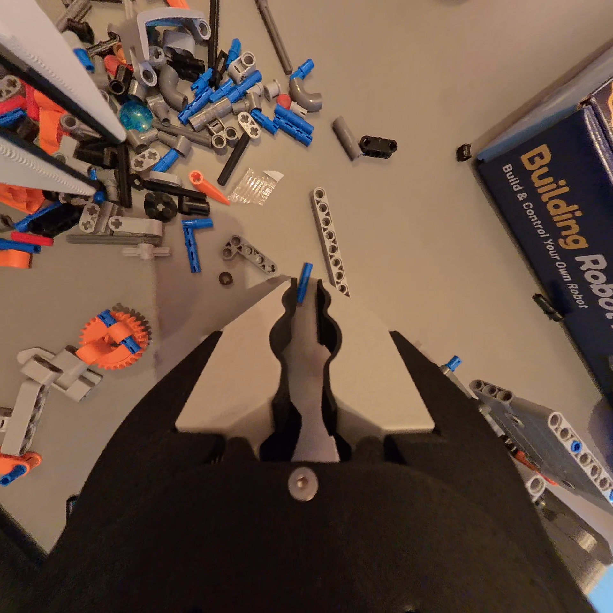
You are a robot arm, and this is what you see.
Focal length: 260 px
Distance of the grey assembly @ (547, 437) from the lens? about 11.1 cm
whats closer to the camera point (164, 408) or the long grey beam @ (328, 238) point (164, 408)
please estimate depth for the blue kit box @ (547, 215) about 15.1 cm
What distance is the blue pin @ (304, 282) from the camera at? about 15.3 cm
